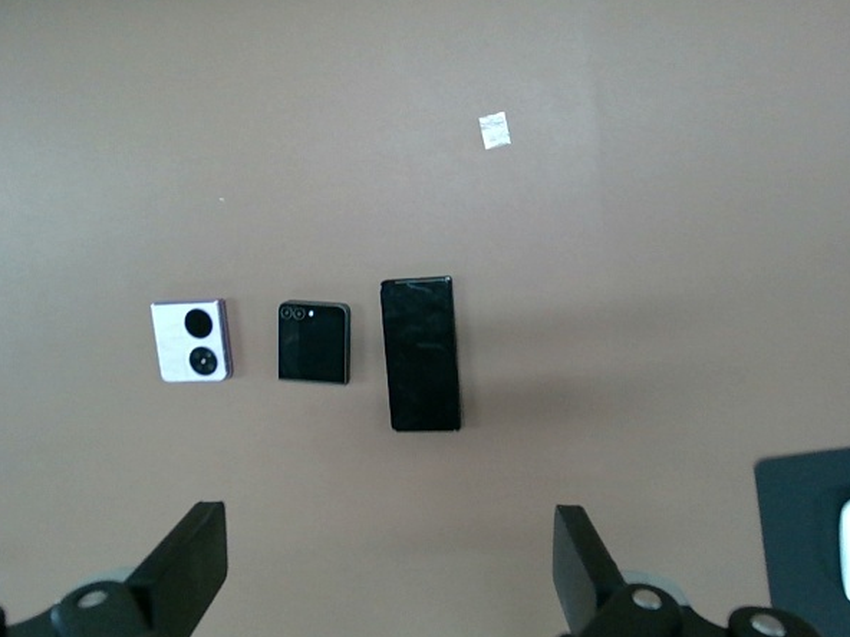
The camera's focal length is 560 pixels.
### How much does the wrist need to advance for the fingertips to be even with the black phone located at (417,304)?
38.7 cm

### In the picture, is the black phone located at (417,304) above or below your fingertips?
above

